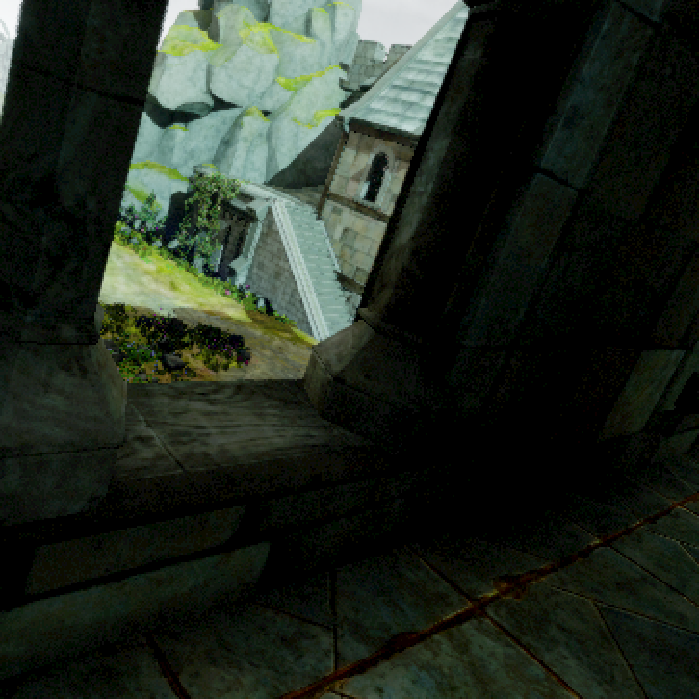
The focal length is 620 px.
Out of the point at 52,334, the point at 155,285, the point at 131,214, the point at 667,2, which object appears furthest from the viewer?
the point at 131,214

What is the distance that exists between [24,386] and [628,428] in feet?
8.78

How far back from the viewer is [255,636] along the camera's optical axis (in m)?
1.31

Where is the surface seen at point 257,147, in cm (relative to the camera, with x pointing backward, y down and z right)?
(-2870, -973, -457)

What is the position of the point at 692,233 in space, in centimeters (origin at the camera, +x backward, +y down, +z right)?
(-233, -41, 116)

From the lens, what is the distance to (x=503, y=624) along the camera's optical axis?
1697 mm

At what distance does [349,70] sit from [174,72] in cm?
895

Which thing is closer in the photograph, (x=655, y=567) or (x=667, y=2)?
(x=667, y=2)

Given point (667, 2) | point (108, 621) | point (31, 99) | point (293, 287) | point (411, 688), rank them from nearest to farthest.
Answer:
1. point (31, 99)
2. point (108, 621)
3. point (411, 688)
4. point (667, 2)
5. point (293, 287)

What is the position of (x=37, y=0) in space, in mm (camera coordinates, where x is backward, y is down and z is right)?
(-690, -430, -384)

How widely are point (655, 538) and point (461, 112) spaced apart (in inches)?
76.7

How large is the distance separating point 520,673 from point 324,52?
32.5 meters

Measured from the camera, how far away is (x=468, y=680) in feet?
4.77

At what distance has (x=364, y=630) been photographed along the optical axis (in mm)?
1465

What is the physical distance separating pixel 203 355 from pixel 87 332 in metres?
16.0

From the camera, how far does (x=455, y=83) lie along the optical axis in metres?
1.43

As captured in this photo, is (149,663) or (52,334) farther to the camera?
(149,663)

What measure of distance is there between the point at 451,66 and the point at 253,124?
1144 inches

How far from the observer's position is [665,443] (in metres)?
3.49

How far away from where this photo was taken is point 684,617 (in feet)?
6.89

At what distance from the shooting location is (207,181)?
25025mm

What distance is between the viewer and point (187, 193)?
95.9 feet

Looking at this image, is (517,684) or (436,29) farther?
(436,29)
